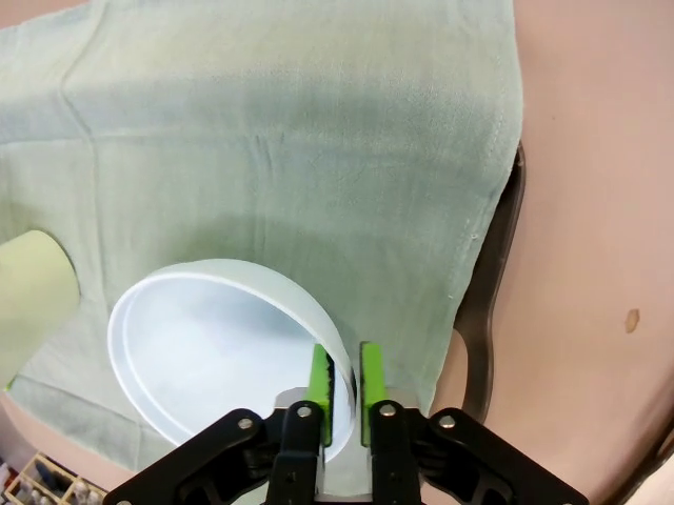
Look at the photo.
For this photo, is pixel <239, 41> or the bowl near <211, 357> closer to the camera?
pixel <239, 41>
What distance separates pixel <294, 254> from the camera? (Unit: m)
0.181 m
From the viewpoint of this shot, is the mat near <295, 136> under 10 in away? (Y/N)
Y
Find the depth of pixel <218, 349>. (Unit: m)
0.179 m
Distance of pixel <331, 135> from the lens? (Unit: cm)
14.8 cm
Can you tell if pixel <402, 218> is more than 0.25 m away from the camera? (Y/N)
N
